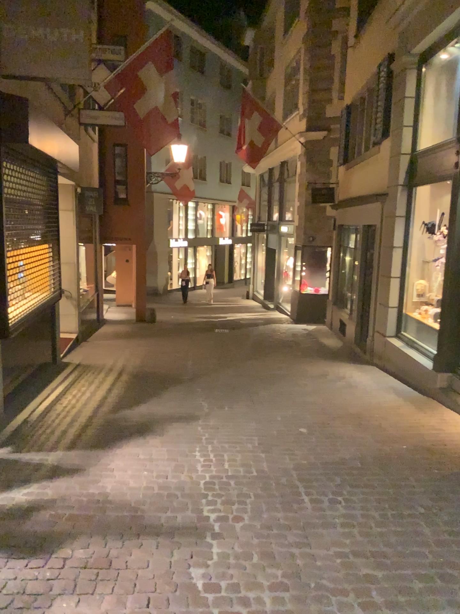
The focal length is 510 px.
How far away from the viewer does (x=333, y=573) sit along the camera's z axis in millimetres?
2645

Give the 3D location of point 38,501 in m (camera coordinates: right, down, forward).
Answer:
(-1.23, 1.30, 3.29)

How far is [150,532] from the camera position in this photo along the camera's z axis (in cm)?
296

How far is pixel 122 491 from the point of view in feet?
11.4

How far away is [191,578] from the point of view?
256 centimetres

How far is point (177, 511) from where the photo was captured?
3236 mm

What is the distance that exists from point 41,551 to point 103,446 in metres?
1.58

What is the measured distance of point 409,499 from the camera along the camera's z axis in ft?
11.5

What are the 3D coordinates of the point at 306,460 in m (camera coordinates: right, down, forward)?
(0.63, 1.31, 4.16)

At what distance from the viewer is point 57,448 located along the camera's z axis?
422 cm

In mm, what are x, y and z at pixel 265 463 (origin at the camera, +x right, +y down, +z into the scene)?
(295, 1302, 4086)

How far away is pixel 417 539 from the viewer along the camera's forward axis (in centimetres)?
299

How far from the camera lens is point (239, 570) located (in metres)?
2.64

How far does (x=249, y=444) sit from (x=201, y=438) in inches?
17.1
